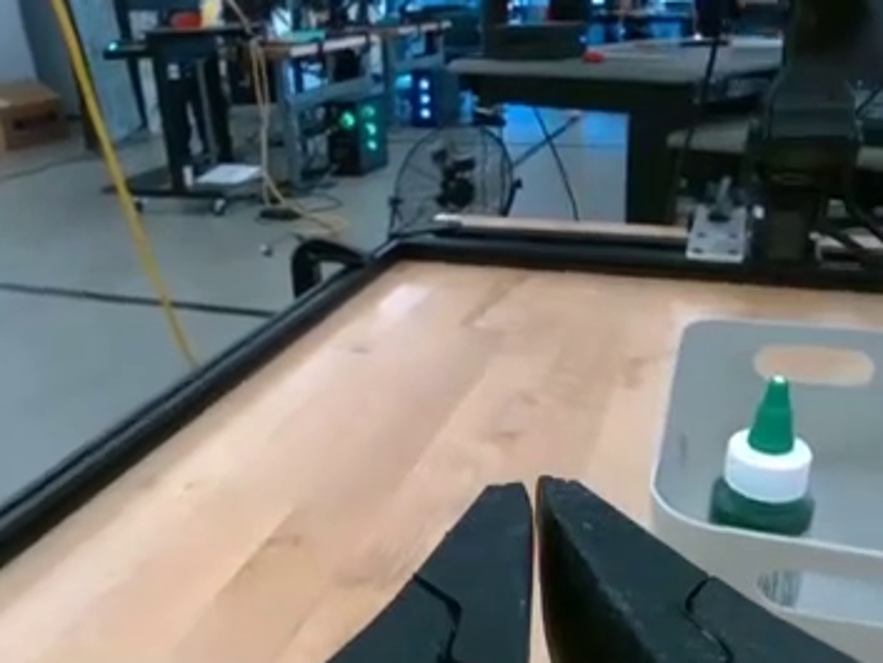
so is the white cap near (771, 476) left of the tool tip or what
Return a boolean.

False

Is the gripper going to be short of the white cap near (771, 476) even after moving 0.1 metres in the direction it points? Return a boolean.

True

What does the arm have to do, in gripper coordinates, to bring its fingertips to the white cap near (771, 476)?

Right by 0.099 metres, down by 0.077 metres and forward by 0.150 metres

